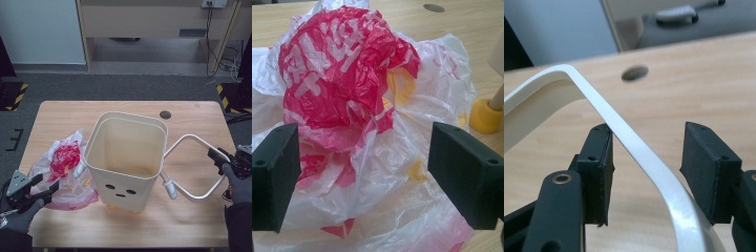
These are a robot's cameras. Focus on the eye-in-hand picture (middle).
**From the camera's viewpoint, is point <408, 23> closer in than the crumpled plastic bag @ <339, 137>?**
no

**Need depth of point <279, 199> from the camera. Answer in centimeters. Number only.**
6.9

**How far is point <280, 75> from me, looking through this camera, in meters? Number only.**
0.153

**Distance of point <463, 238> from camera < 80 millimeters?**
no

